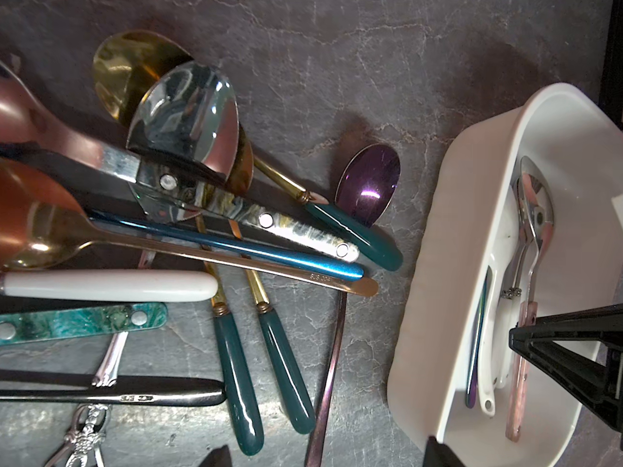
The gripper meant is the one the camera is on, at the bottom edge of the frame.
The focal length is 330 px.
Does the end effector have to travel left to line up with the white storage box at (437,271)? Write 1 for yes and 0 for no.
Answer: 0
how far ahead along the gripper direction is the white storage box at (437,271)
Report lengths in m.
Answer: approx. 0.131 m
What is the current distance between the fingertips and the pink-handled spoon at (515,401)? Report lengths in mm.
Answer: approx. 255 mm
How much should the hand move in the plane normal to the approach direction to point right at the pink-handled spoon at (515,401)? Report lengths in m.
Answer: right: 0.162 m / down: 0.132 m
